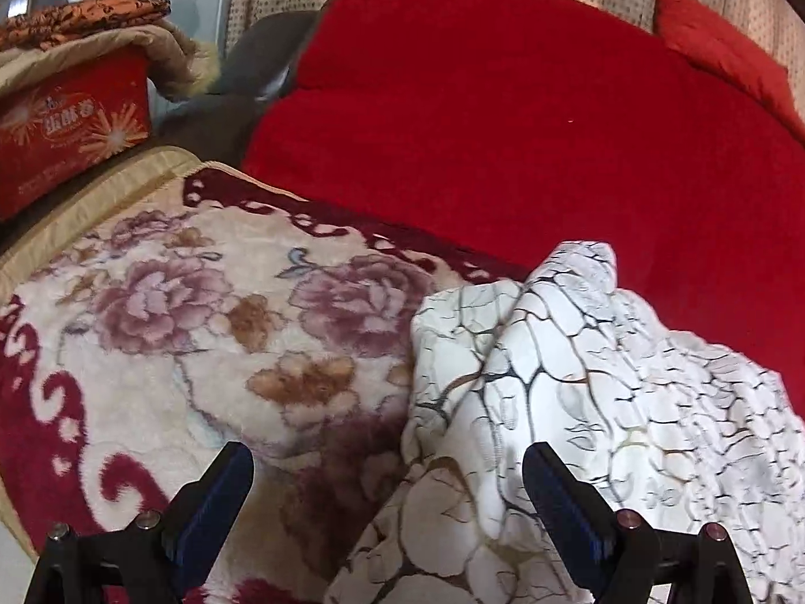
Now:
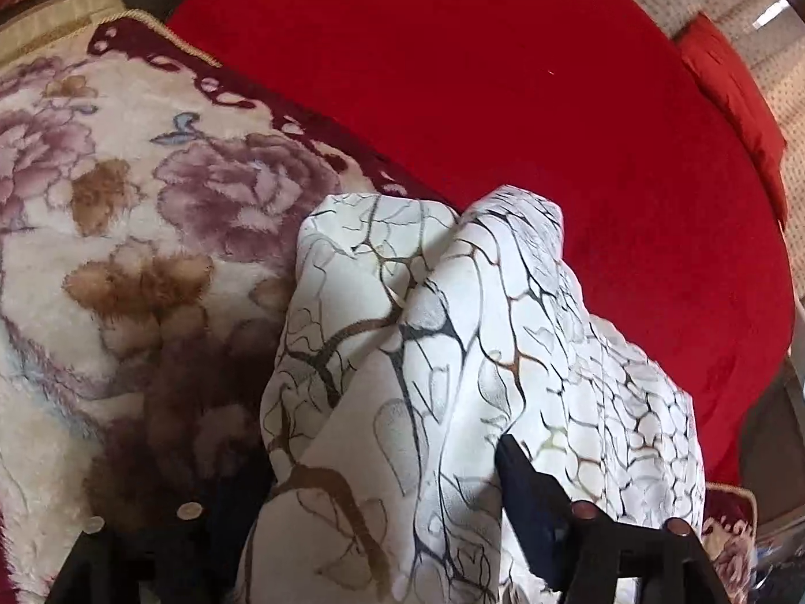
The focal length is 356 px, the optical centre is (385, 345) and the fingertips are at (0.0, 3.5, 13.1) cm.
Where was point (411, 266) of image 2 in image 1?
[495, 334]
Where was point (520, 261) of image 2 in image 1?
[572, 306]
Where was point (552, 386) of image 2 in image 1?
[621, 395]
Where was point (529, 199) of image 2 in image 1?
[579, 250]
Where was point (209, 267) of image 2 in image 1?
[352, 364]
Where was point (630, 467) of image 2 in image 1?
[727, 452]
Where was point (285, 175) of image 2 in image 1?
[390, 285]
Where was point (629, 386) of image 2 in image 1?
[714, 382]
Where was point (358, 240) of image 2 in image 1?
[454, 325]
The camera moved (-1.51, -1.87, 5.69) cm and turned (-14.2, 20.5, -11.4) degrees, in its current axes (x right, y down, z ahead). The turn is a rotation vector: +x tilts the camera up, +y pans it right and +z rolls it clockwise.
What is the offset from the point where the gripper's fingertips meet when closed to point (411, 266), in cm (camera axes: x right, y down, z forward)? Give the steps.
In image 1: (495, 334)
Lens distortion: too large to triangulate
Estimated depth: about 13.6 cm
Right of the camera = (x - centre x) * depth / focal length = (411 - 385) * 13.6 / 356 = 1.0 cm
Down from the camera = (y - centre y) * depth / focal length = (266 - 345) * 13.6 / 356 = -3.0 cm
Offset = (right, down, depth) - fingertips = (1.0, -3.0, 13.6) - (0.0, 3.5, 13.1) = (1.0, -6.5, 0.5) cm
If I closed now, would that point be between the fingertips? no
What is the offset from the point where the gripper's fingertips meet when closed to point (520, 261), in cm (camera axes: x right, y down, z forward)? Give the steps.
In image 1: (572, 306)
Lens distortion: too large to triangulate
Estimated depth: about 14.2 cm
Right of the camera: about 5.8 cm
Down from the camera: about -3.6 cm
Offset = (right, down, depth) - fingertips = (5.8, -3.6, 14.2) - (0.0, 3.5, 13.1) = (5.8, -7.1, 1.1) cm
If I closed now, would that point be between the fingertips? no
